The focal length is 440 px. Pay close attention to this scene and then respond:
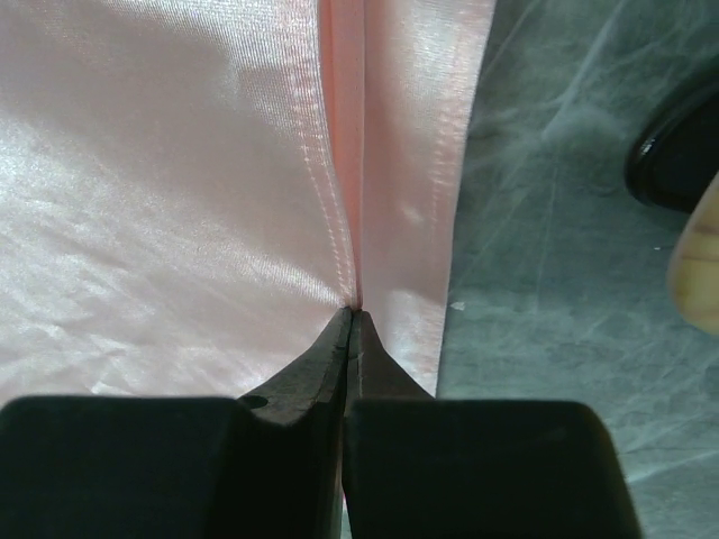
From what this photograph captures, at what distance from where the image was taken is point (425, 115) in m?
0.124

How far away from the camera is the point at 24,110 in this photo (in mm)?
138

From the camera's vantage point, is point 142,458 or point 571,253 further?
point 571,253

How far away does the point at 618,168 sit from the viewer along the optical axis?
0.136 m

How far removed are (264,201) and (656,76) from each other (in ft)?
0.395

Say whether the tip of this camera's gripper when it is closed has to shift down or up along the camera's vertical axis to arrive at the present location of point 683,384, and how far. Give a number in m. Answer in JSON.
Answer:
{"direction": "down", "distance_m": 0.029}

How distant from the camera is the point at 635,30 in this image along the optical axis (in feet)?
0.382

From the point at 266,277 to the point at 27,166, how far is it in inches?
3.52

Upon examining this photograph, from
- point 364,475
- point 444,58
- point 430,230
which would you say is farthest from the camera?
point 430,230

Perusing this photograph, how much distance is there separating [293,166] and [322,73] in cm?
2.9

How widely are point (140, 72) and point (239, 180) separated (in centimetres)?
4.1

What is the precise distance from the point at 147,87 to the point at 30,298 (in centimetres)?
11.4

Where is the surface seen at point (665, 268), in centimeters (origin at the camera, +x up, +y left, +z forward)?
(-0.1, -10.3, 15.1)

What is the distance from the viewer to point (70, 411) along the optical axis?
0.033 meters

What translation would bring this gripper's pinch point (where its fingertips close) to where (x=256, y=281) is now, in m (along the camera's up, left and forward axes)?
(0.013, 0.035, 0.011)

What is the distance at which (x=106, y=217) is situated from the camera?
0.156 m

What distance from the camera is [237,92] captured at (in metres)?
0.126

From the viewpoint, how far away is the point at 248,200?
0.144 metres

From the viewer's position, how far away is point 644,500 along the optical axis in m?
0.216

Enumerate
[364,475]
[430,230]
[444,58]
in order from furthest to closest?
1. [430,230]
2. [444,58]
3. [364,475]

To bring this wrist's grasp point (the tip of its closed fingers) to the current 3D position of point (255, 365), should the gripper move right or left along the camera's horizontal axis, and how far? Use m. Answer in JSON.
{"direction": "left", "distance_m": 0.043}

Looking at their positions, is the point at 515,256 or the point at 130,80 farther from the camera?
the point at 515,256

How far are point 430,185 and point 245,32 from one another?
67 millimetres

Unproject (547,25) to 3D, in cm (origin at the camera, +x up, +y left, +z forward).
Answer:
(6.5, -4.8, 11.8)

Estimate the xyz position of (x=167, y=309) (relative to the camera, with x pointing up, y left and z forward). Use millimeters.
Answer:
(-17, 80, 175)

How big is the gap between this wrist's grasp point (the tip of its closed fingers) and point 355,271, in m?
0.017

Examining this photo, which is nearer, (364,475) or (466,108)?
(364,475)
